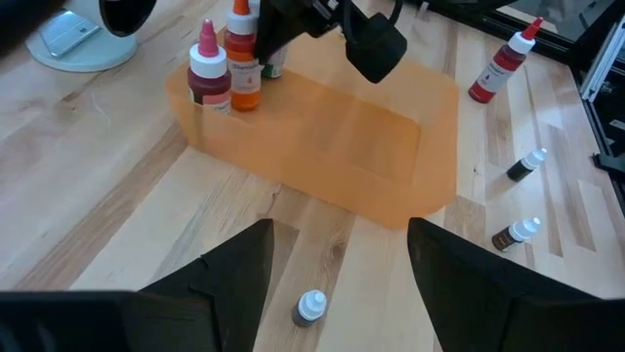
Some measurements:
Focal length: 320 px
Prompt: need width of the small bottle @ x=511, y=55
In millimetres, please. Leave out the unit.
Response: 34

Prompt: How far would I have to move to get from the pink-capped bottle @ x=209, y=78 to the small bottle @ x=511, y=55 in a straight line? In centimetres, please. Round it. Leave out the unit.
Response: 39

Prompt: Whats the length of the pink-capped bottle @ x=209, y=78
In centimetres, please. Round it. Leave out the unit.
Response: 7

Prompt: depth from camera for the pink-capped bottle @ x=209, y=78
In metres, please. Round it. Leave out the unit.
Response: 0.25

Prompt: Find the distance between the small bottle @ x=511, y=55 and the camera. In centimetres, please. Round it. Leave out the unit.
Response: 41

